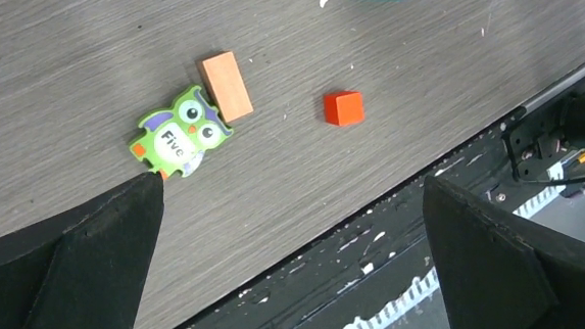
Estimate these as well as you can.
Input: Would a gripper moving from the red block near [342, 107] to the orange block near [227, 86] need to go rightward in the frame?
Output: no
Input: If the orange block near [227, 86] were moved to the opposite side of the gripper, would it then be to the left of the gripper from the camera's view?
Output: no
